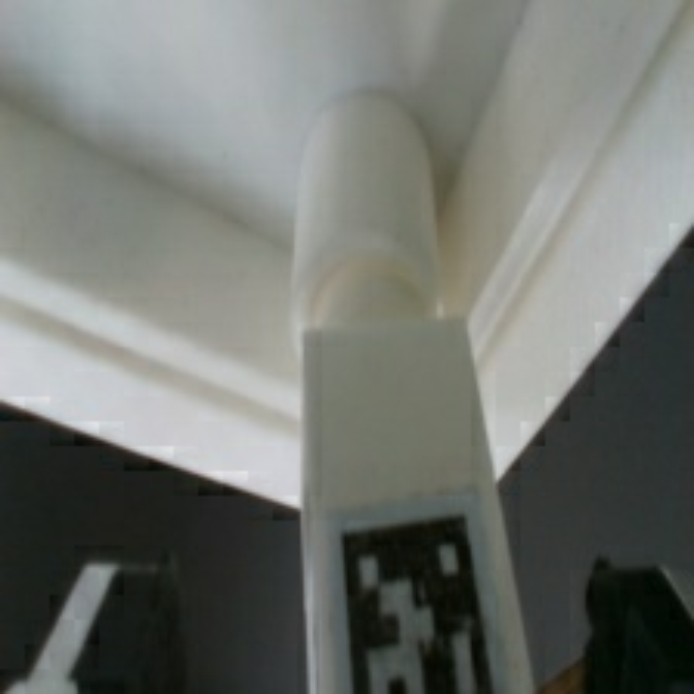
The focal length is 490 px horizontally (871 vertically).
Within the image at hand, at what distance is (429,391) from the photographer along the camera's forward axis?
0.284ft

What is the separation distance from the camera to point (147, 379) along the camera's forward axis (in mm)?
119

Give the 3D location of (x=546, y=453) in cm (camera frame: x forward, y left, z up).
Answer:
(18.5, -7.3, -2.4)

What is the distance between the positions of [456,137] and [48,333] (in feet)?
0.323

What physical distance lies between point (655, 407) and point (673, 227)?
3.73 inches

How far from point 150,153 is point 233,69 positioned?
2.7 centimetres

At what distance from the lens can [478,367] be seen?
11.3cm

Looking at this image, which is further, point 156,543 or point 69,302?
point 156,543

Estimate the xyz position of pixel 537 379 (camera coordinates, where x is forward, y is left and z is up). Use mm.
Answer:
(114, -43, -5)

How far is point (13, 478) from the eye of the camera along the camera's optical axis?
0.654ft

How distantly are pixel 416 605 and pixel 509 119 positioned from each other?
0.202ft

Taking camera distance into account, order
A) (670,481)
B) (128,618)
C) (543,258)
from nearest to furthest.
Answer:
(128,618)
(543,258)
(670,481)

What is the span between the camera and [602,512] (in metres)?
0.203

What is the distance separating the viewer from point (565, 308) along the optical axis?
10.3 cm

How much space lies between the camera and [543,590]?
23.8 cm

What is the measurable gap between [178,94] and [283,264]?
1.39 inches

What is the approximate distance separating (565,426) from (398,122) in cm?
10.2

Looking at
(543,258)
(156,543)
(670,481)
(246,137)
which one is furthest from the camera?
(156,543)

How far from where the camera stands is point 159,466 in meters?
0.193

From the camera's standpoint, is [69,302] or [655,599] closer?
[655,599]

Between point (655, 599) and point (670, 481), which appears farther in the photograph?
point (670, 481)

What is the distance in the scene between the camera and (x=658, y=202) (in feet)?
0.291

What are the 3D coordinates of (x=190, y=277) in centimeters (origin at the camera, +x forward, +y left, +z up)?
(11.9, 3.9, 0.9)
